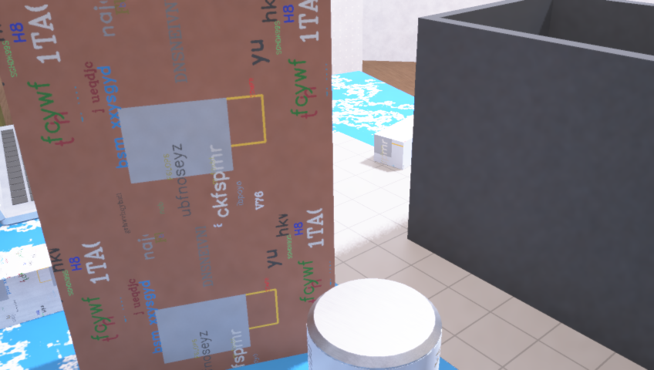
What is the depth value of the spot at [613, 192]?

Depth: 412 mm.

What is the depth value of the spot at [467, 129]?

Depth: 496 mm.

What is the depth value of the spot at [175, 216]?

Depth: 375 mm.

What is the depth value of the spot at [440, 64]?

Depth: 498 mm.

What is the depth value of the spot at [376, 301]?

Depth: 334 mm.

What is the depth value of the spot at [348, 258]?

Depth: 570 mm.

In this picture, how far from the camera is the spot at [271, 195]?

387 mm, roughly.

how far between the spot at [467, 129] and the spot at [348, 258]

Close to 169 mm.

